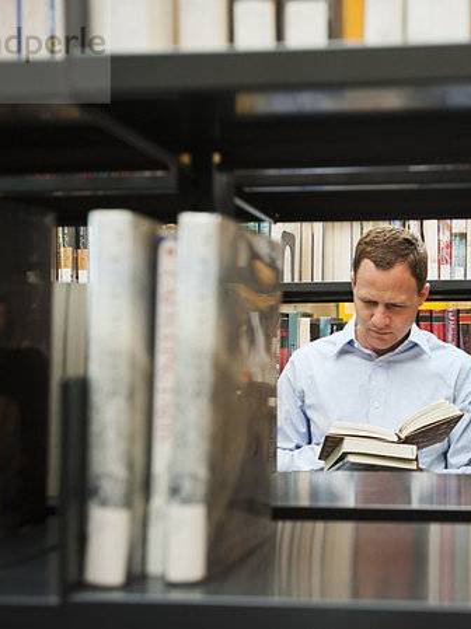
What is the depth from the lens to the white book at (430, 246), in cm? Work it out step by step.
Edges: (430, 219), (432, 280)
Real size parallel to the image plane ≈ 24.7 cm
Size in pixels = √((432 − 430)² + (280 − 219)²) = 61 px
Focal length ≈ 660 px
Depth = focal length × real size / size in pixels = 660 × 24.7 / 61 = 267.2 cm
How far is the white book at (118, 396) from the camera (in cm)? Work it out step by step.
Edges: (123, 209), (121, 586)
Real size parallel to the image plane ≈ 30.1 cm
Size in pixels = √((123 − 121)² + (586 − 209)²) = 377 px
Depth = focal length × real size / size in pixels = 660 × 30.1 / 377 = 52.7 cm
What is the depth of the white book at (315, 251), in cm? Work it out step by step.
Edges: (315, 222), (318, 281)
Real size parallel to the image plane ≈ 25.2 cm
Size in pixels = √((318 − 315)² + (281 − 222)²) = 59 px
Depth = focal length × real size / size in pixels = 660 × 25.2 / 59 = 281.9 cm
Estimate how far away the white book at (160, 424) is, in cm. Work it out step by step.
Edges: (168, 228), (155, 576)
Real size parallel to the image plane ≈ 28.3 cm
Size in pixels = √((168 − 155)² + (576 − 228)²) = 348 px
Depth = focal length × real size / size in pixels = 660 × 28.3 / 348 = 53.7 cm
